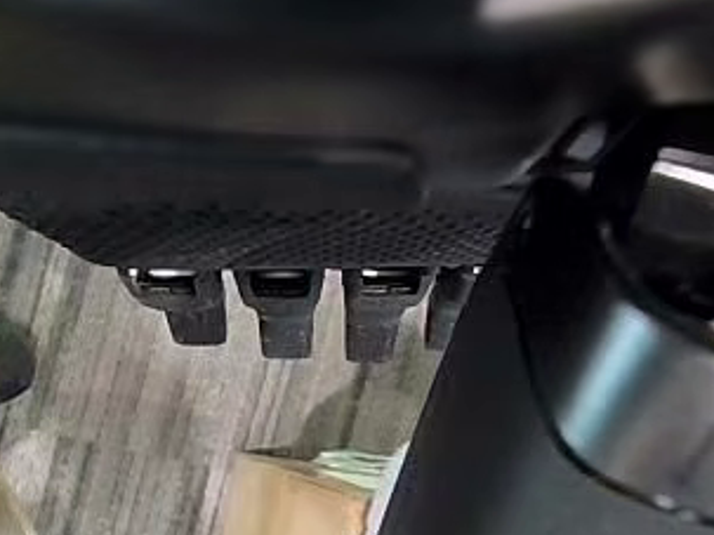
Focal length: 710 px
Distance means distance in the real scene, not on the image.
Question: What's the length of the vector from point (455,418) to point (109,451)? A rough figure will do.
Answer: 0.55 metres.

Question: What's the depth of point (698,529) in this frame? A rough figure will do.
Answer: 0.06 metres.

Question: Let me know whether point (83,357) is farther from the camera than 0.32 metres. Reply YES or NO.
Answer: YES.

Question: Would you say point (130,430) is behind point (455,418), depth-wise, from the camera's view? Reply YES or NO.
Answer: YES.

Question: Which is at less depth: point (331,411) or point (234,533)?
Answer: Point (234,533).

